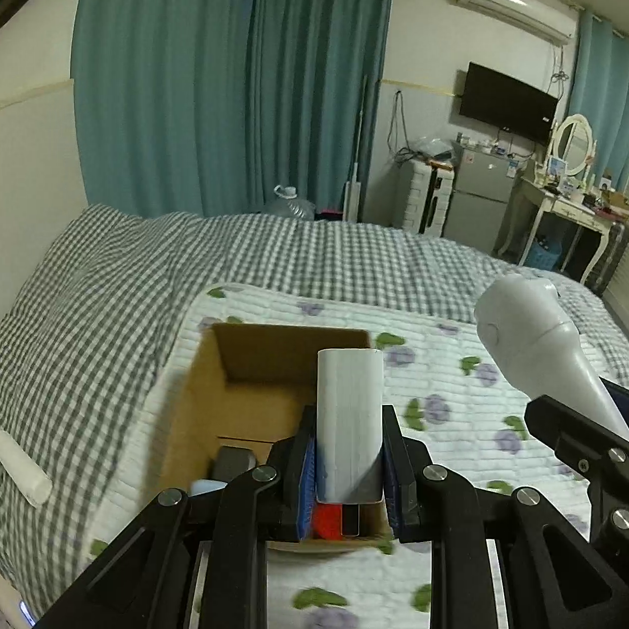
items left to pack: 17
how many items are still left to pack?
17 items
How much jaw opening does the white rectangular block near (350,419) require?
0.8 in wide.
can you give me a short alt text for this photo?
a black gripper holds a white object above an open box on a bed in a bedroom.
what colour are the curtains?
teal, a blue-green
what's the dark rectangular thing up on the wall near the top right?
it's a flat-screen tv.
